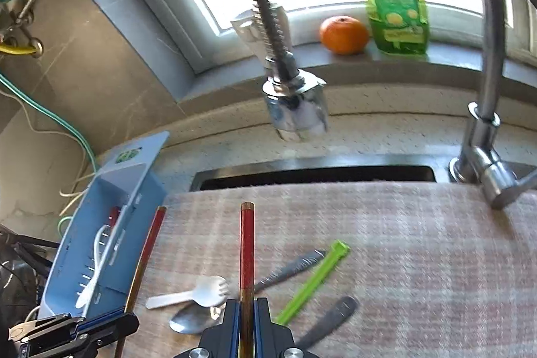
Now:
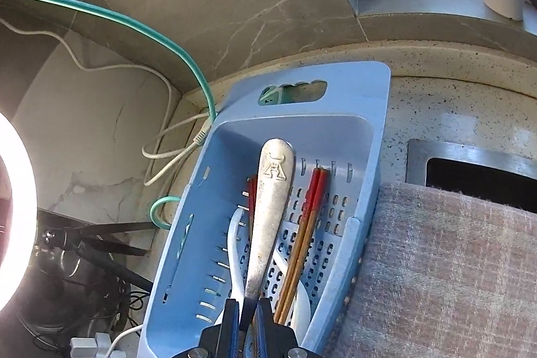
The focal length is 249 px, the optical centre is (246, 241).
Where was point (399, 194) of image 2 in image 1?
[168, 199]
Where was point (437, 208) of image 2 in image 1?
[183, 201]
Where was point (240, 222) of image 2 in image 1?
[103, 233]
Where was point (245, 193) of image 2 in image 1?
[110, 217]
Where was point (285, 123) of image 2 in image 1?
[123, 172]
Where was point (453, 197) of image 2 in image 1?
[193, 193]
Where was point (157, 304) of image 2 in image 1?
[53, 276]
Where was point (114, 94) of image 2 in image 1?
[49, 151]
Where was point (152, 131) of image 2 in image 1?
[69, 180]
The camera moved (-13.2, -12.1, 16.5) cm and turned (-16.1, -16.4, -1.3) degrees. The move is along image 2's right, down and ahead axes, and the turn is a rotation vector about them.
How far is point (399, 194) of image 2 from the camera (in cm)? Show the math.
Same point in image 1: (168, 199)
Lens distortion: too large to triangulate
Depth by eye ≈ 16.5 cm
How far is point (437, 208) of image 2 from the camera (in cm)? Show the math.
Same point in image 1: (183, 201)
Lens distortion: too large to triangulate
Depth by eye ≈ 14.3 cm
